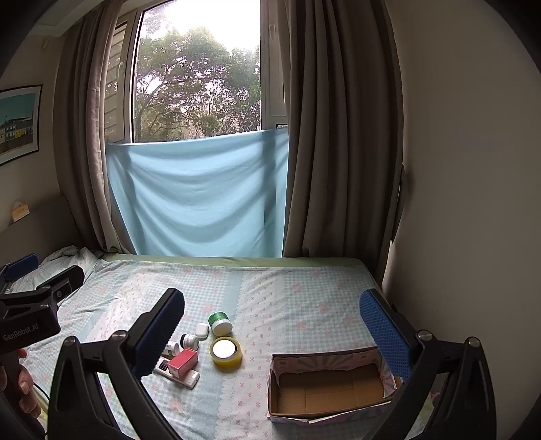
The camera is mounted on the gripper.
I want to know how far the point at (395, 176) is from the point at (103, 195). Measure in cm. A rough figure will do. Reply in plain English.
approx 157 centimeters
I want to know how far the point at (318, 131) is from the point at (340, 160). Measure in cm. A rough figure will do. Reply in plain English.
approx 15 centimeters
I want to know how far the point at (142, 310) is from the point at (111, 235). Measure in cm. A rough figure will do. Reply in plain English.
approx 65 centimeters
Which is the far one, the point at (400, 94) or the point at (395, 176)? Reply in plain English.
The point at (395, 176) lies farther out.
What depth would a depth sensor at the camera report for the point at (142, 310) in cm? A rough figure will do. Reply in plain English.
Around 67 centimeters.
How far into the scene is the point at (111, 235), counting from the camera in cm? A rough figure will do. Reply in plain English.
Roughly 102 centimeters from the viewpoint.
